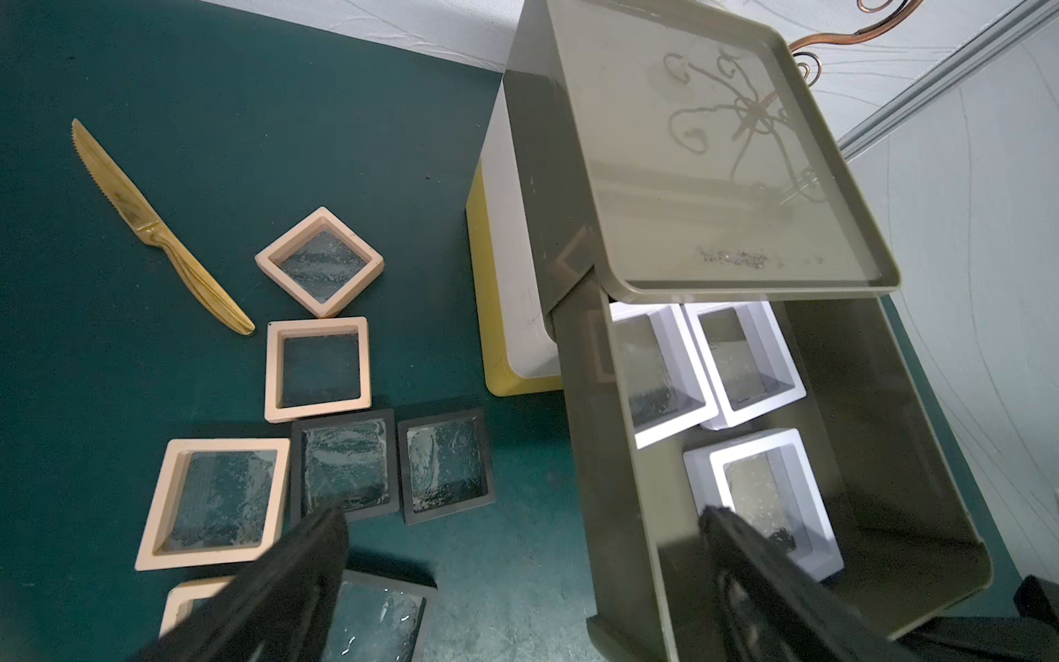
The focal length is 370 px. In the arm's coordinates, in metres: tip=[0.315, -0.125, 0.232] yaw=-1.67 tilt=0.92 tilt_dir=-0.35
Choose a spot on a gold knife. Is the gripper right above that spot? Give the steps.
Gold knife: at (160, 229)
Where the gripper would land: (438, 507)
Gap right in the picture ~ -0.228 m
Gap up in the picture ~ 0.184 m
Picture right, in the arm's axes = (cos(yaw), sin(yaw)) = (cos(-1.67), sin(-1.67)) = (-0.099, -0.995)
Picture up, in the arm's axes = (-sin(yaw), cos(yaw)) = (0.995, -0.099)
Move = gap right * picture right + gap up * picture up = -0.228 * (-0.099, -0.995) + 0.184 * (0.995, -0.099) = (0.206, 0.209) m
Target = tip + move = (0.315, -0.125) + (0.206, 0.209) = (0.521, 0.084) m
Distance to move = sqrt(0.206**2 + 0.209**2) = 0.293 m
Lined up (within 0.02 m)? 0.293 >= 0.02, so no
